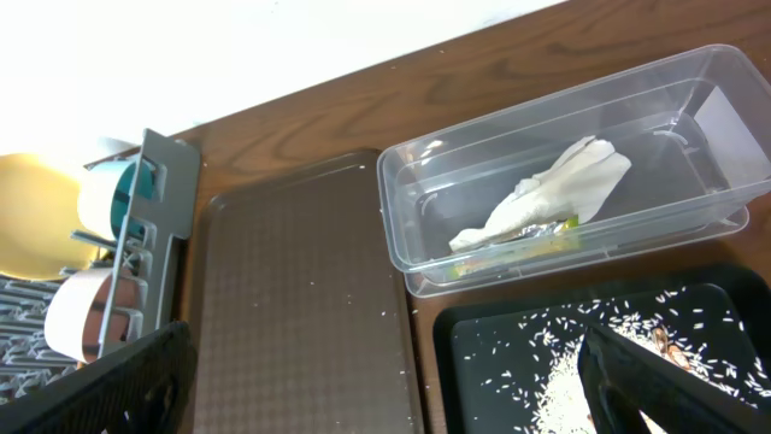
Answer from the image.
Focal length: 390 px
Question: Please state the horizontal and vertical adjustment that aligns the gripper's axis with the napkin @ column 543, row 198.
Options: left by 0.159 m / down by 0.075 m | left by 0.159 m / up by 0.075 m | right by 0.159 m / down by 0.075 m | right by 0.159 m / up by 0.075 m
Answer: right by 0.159 m / down by 0.075 m

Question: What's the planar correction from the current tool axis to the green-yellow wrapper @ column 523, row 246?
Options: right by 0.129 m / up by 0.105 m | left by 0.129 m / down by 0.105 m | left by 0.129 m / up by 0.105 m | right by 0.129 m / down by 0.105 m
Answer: right by 0.129 m / down by 0.105 m

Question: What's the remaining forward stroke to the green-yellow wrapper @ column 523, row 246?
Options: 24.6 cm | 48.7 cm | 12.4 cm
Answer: 24.6 cm

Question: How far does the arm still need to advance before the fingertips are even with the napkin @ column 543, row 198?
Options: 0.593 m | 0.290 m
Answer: 0.290 m

